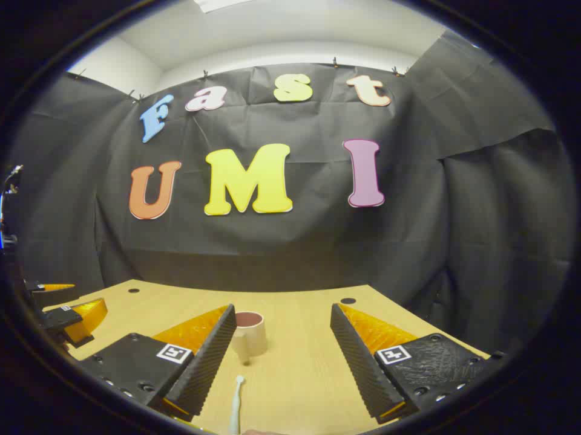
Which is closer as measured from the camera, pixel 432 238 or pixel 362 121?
pixel 432 238

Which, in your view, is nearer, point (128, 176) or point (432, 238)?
point (432, 238)

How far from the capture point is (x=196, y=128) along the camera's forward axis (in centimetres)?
77.5

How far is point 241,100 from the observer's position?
0.80 meters

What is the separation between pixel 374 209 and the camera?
0.71 meters

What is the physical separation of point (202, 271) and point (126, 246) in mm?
468

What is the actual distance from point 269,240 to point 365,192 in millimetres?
421

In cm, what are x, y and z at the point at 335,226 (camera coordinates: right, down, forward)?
(17.0, 3.7, 71.8)

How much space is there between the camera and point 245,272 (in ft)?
2.39

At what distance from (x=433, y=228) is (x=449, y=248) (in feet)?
0.49

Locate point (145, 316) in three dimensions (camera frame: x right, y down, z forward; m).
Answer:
(-0.445, 0.343, 0.390)

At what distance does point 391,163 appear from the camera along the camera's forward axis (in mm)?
700

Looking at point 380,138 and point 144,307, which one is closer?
point 144,307

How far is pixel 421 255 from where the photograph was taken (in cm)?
68.0

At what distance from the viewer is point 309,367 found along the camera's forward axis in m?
0.27

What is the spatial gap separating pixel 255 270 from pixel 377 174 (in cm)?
64.5

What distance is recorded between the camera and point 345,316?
11.7 cm
